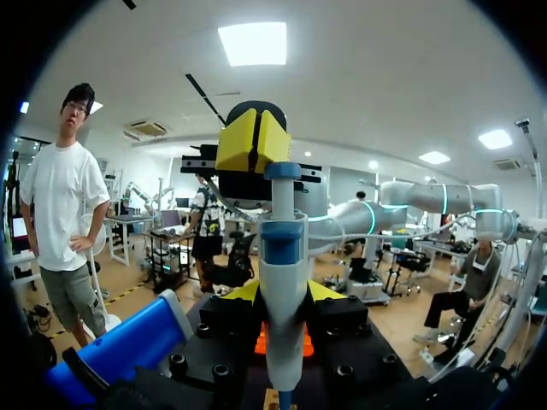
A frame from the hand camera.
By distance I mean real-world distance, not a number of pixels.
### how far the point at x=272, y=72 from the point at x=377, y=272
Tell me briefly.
The distance is about 10.1 feet.

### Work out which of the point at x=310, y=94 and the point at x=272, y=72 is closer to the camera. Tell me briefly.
The point at x=272, y=72 is the nearer one.

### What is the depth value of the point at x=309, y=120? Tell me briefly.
Estimated at 9.0 feet.

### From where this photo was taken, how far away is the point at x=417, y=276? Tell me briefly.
Approximately 9.5 feet.

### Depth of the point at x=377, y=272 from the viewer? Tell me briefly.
Approximately 8.0 feet.

